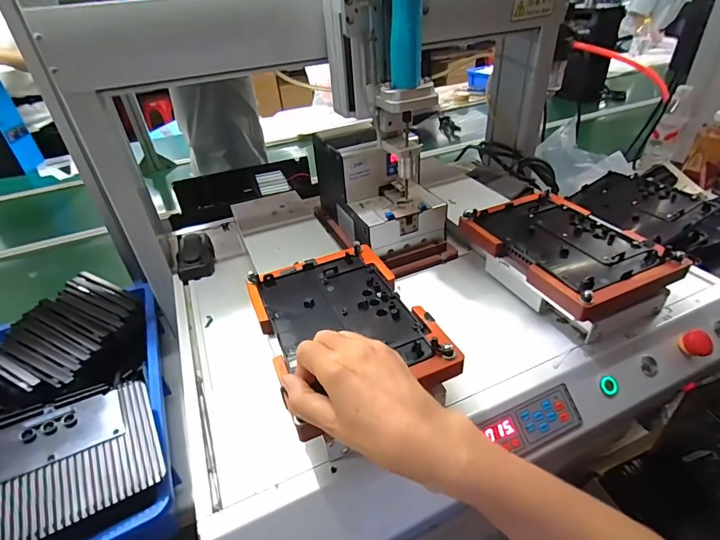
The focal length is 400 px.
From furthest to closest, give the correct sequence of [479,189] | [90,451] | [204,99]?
[204,99]
[479,189]
[90,451]

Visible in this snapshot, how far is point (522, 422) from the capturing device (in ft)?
1.279

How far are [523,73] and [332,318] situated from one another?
22.49 inches

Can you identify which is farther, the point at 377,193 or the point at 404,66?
the point at 377,193

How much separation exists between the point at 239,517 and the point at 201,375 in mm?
167

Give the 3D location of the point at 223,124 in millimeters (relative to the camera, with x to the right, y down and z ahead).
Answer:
(-385, -411, 1136)

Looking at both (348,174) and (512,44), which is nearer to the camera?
(348,174)

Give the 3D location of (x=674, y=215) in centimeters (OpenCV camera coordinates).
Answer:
(47.5, -8.2, 60.7)

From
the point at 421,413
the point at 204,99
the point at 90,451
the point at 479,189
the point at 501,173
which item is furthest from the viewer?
the point at 204,99

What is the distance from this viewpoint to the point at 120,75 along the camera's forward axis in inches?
18.52

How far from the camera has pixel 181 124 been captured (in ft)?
3.931

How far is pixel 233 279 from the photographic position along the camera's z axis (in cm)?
58.0

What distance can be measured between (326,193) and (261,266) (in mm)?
185

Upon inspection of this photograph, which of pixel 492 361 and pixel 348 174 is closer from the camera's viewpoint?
pixel 492 361

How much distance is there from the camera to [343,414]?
0.885 ft

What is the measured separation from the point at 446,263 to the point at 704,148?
79.1cm

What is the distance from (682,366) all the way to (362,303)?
14.27 inches

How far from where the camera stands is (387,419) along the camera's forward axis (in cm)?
26.0

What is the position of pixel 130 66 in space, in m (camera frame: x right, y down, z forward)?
(-0.269, -0.238, 0.472)

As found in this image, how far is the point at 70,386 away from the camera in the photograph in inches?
20.13

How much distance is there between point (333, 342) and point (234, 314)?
0.837 feet

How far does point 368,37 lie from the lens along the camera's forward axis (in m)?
0.441

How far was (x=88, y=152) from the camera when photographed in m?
0.480
